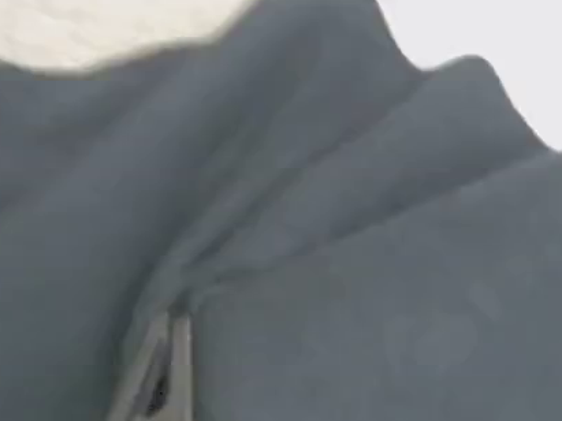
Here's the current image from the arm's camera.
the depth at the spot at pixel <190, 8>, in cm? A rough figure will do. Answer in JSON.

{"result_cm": 17}

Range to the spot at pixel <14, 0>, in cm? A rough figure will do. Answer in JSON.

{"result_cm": 16}

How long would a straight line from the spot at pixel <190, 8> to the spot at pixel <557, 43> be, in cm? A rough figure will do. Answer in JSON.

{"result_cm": 10}

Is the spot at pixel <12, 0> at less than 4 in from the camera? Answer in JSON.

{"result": false}

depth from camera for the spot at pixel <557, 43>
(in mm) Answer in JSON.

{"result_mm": 196}

